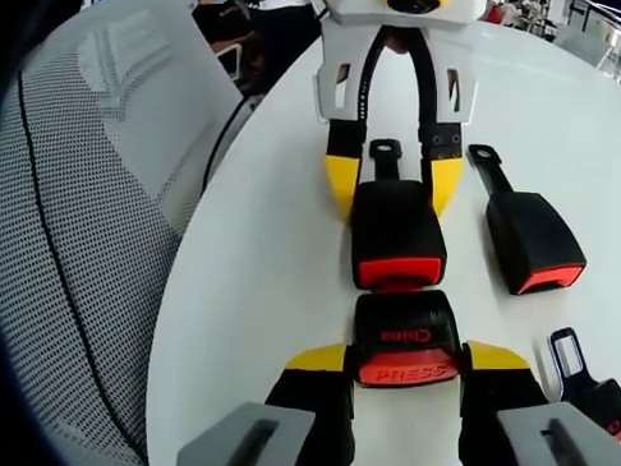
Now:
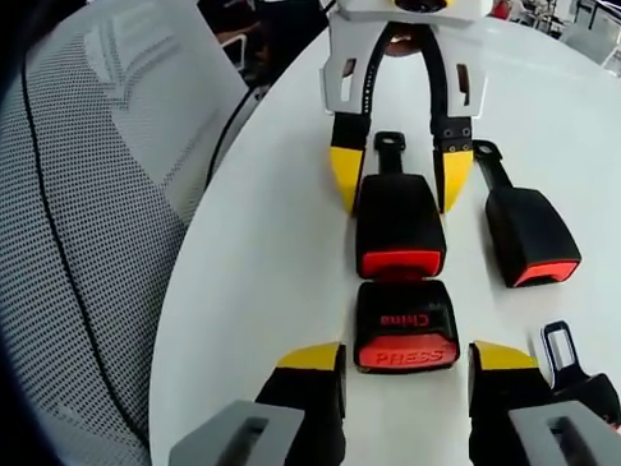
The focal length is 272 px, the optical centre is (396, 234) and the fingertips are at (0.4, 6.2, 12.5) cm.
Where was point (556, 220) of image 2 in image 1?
[559, 223]
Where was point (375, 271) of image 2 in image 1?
[372, 281]
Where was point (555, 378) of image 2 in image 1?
[563, 386]
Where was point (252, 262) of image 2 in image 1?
[247, 274]
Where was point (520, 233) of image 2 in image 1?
[523, 238]
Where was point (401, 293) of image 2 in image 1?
[401, 305]
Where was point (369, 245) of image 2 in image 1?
[366, 255]
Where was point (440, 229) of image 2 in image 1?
[439, 236]
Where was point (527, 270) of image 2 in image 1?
[531, 276]
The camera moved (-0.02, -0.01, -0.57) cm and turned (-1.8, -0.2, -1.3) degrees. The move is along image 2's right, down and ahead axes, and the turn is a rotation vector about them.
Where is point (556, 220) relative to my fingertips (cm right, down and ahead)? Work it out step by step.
In image 1: (559, 223)
Lens distortion: too large to triangulate
Depth by eye: about 16.9 cm
Right of the camera: about 11.3 cm
Down from the camera: about -1.0 cm
From the fingertips = (right, down, depth) - fingertips = (11.3, -1.0, 16.9) - (0.4, 6.2, 12.5) = (10.9, -7.2, 4.4) cm
If I closed now, would that point be between the fingertips? no
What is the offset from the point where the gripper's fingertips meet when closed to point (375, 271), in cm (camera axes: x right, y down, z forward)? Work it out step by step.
In image 1: (372, 281)
Lens distortion: small
Corrected for the turn = (372, 281) rotated by (1.8, 0.2, 1.3) degrees = (372, 272)
Shift in x = 372 - 375 = -3 px, too small to triangulate
Depth by eye: about 15.5 cm
Right of the camera = (x - centre x) * depth / focal length = (375 - 396) * 15.5 / 272 = -1.2 cm
Down from the camera = (y - centre y) * depth / focal length = (271 - 234) * 15.5 / 272 = 2.1 cm
From the fingertips = (right, down, depth) - fingertips = (-1.2, 2.1, 15.5) - (0.4, 6.2, 12.5) = (-1.6, -4.1, 3.0) cm
If I closed now, would that point be between the fingertips? no
